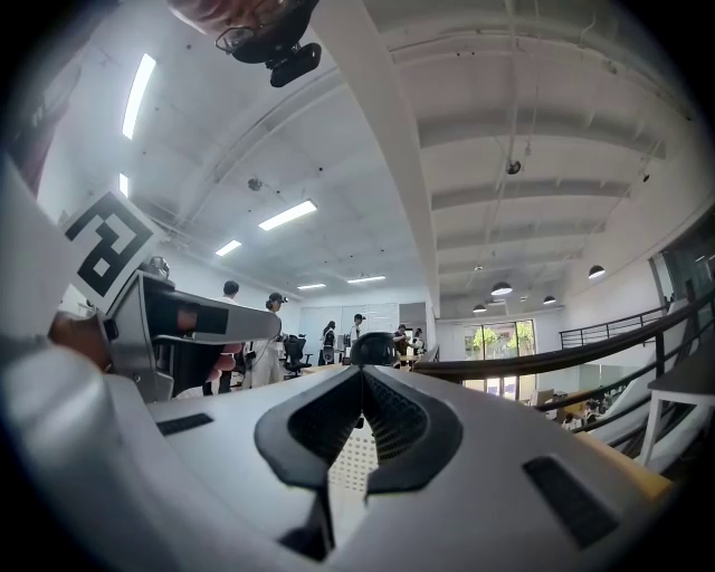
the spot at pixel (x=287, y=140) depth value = 2.0 m
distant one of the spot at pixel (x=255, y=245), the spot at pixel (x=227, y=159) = the spot at pixel (x=255, y=245)
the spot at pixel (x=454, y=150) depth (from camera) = 2.1 m
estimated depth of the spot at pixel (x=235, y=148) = 1.8 m
